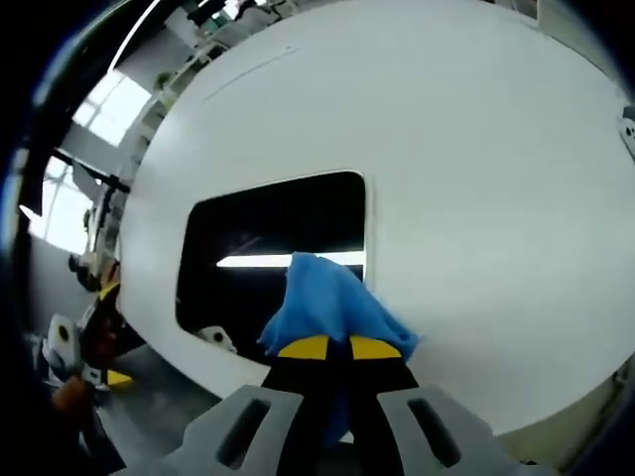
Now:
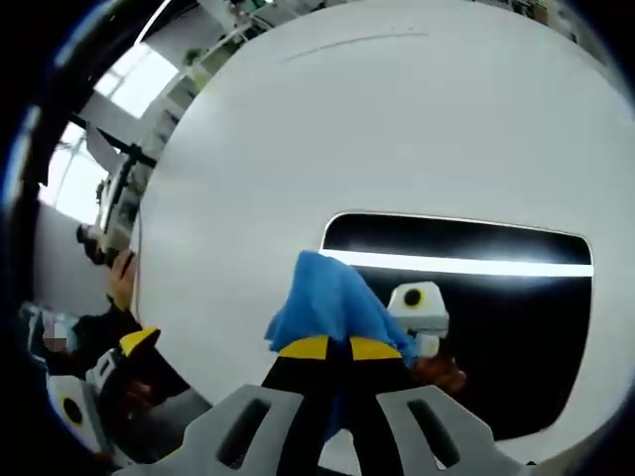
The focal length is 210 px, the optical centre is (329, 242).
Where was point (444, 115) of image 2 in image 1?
[262, 122]
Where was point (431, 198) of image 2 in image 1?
[233, 183]
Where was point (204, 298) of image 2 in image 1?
[149, 272]
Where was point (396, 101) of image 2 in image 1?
[241, 123]
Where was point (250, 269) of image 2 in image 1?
[166, 246]
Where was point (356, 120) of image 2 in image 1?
[218, 144]
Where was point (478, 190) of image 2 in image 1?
[259, 168]
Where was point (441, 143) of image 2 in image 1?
[250, 144]
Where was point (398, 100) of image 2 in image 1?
[242, 121]
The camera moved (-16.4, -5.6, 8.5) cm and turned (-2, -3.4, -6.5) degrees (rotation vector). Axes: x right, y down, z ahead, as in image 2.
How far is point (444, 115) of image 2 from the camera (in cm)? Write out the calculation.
Same point in image 1: (262, 122)
Lens distortion: too large to triangulate
Depth ≈ 14.8 cm
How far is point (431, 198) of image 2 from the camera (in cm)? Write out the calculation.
Same point in image 1: (233, 183)
Lens distortion: too large to triangulate
Depth ≈ 13.8 cm
